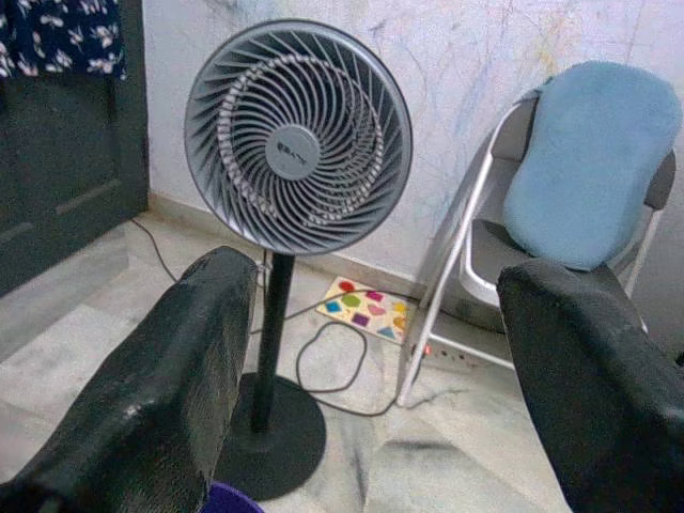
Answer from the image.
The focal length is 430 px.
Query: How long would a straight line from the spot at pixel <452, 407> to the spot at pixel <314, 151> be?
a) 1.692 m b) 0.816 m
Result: b) 0.816 m
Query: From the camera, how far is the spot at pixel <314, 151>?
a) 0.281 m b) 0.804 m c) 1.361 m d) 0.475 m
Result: d) 0.475 m
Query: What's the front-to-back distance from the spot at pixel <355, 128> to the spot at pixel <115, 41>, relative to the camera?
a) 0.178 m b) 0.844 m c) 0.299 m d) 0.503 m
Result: d) 0.503 m
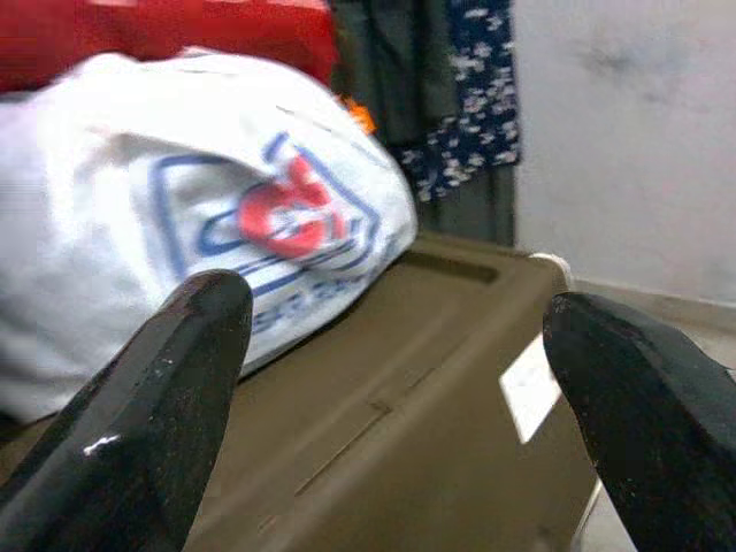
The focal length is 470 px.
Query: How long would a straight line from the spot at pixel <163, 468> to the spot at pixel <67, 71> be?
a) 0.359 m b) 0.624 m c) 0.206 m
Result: a) 0.359 m
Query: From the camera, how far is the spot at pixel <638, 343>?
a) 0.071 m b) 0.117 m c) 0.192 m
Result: a) 0.071 m
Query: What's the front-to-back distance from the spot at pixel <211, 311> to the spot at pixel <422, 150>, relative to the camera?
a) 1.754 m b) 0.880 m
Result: b) 0.880 m
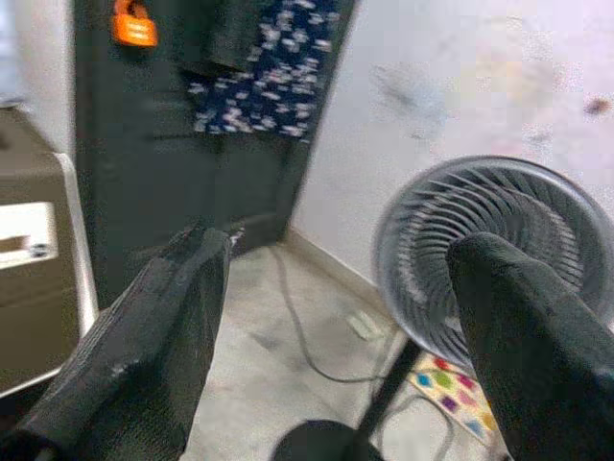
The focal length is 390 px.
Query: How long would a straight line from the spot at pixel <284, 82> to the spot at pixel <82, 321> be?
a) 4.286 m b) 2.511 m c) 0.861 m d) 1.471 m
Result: c) 0.861 m
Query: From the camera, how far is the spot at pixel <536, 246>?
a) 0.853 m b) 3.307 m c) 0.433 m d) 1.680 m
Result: c) 0.433 m
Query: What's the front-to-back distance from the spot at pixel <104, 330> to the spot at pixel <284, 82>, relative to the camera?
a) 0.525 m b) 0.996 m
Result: b) 0.996 m
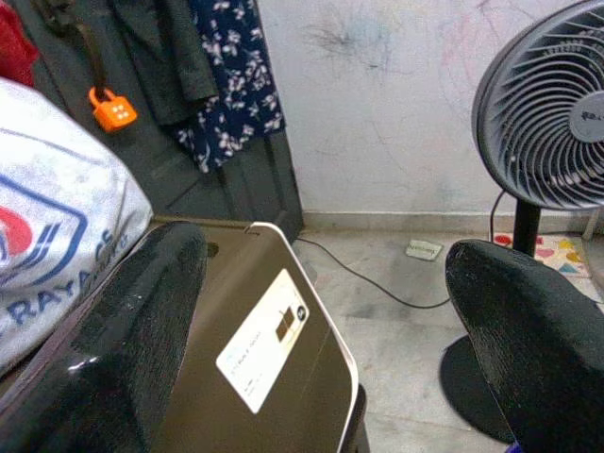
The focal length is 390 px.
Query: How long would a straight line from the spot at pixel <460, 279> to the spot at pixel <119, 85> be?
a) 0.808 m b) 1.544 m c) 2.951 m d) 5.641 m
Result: a) 0.808 m
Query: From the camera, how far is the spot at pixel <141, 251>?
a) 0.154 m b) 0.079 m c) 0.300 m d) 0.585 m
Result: b) 0.079 m
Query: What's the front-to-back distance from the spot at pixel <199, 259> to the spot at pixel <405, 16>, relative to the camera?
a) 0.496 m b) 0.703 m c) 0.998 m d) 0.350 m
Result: c) 0.998 m
